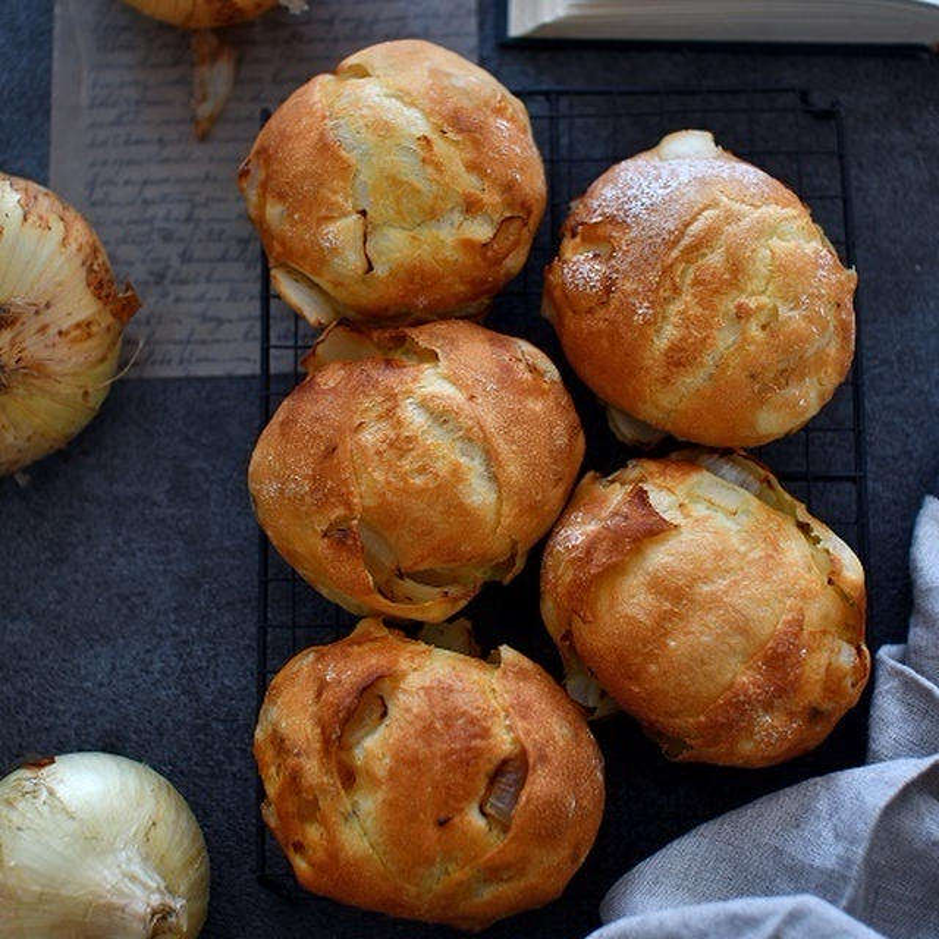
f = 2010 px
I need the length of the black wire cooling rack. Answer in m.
Roughly 0.280 m.

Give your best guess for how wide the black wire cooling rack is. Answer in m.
Roughly 0.194 m.

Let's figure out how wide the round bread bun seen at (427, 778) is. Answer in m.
Roughly 0.094 m.

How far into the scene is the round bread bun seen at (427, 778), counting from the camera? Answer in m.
Roughly 0.531 m.

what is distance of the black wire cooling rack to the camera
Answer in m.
Roughly 0.623 m.

